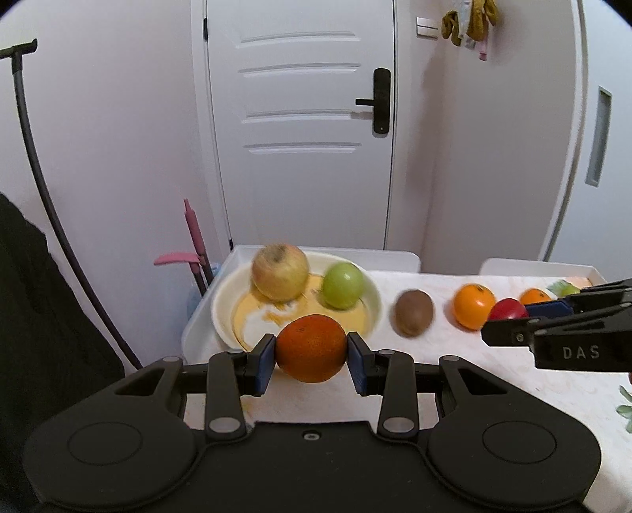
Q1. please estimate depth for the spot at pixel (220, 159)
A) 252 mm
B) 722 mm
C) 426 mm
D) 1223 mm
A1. D) 1223 mm

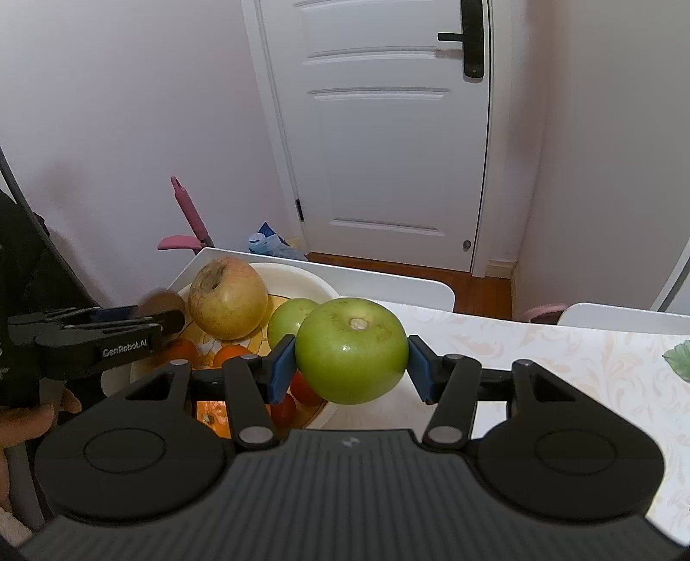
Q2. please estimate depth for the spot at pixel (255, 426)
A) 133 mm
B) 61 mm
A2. B) 61 mm

